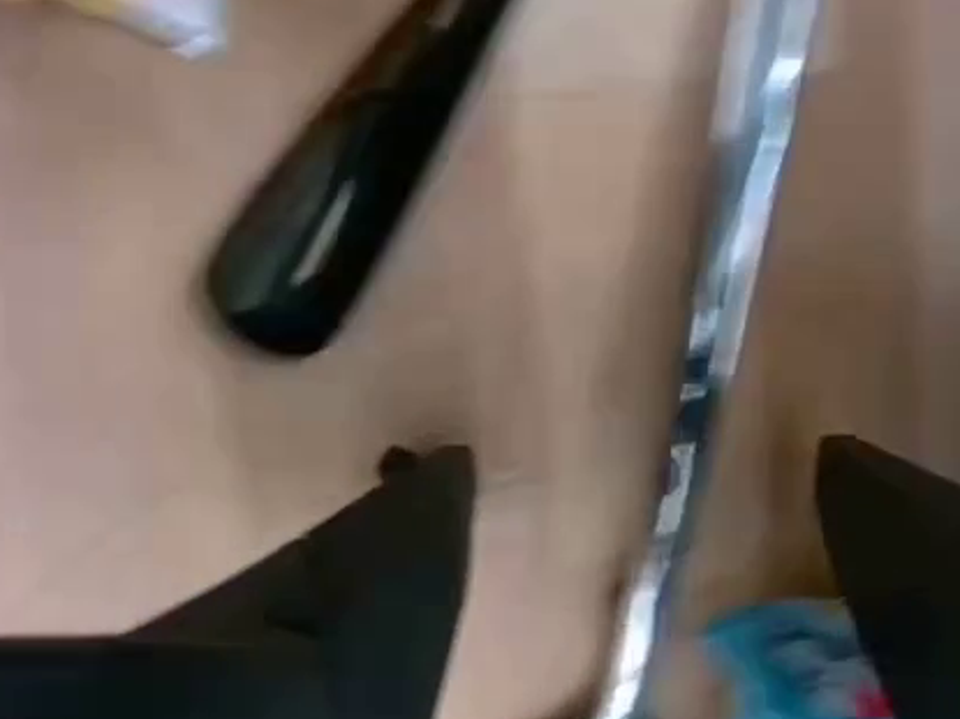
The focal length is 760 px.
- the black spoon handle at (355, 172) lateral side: left
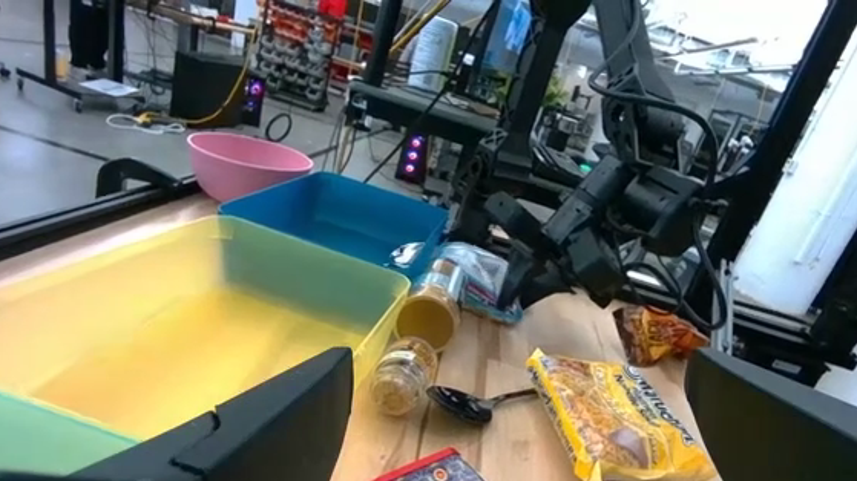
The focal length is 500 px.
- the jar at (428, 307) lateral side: left
